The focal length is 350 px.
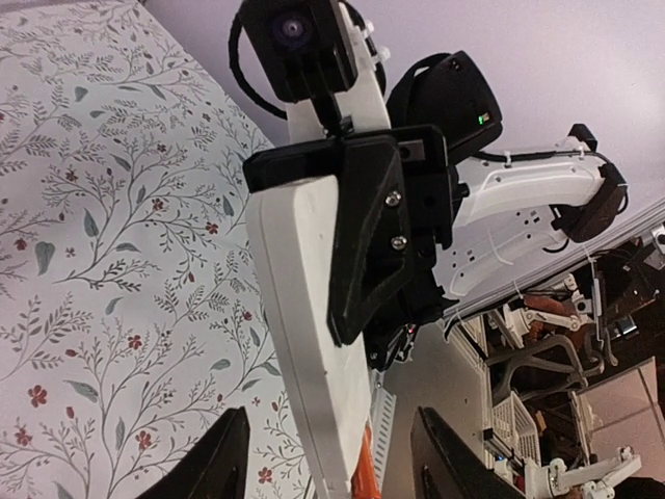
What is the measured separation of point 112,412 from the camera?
23.1 cm

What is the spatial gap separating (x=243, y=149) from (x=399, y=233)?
459 mm

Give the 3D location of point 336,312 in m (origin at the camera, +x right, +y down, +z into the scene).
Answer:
(0.002, 0.019, 0.098)

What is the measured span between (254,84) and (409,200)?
0.56 meters

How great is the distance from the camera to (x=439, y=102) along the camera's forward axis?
0.20m

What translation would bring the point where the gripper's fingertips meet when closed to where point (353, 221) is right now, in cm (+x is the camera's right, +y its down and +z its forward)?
(0.8, -6.0, 2.3)

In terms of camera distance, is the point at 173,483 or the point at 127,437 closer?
the point at 173,483

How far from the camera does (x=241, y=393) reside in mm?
338

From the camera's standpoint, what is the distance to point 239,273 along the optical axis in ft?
1.38

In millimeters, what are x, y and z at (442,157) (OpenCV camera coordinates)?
(52, -40, 155)

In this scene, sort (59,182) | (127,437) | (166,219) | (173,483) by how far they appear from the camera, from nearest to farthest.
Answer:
(173,483), (127,437), (59,182), (166,219)

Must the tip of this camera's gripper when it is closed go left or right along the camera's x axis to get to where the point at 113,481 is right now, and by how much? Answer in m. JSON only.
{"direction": "left", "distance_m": 0.169}

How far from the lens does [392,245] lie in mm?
150

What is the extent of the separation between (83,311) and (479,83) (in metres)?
0.35

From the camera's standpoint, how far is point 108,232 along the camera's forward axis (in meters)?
0.31

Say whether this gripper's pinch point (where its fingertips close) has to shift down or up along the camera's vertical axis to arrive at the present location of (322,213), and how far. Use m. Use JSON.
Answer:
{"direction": "up", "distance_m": 0.062}

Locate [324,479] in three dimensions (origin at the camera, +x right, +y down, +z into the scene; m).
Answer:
(-0.002, 0.085, 0.109)

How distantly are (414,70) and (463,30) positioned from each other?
41.0 centimetres

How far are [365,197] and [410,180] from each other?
1.74 inches

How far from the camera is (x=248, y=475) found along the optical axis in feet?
0.96

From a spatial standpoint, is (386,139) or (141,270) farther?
(141,270)

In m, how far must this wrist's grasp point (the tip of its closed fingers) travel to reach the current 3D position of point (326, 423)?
0.008

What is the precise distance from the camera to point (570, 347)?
140.9cm

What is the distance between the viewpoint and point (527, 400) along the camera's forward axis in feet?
5.72

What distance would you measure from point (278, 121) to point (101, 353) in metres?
0.51

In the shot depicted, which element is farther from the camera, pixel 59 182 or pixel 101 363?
pixel 59 182

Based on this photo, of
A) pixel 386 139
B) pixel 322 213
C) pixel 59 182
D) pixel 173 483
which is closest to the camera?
pixel 173 483
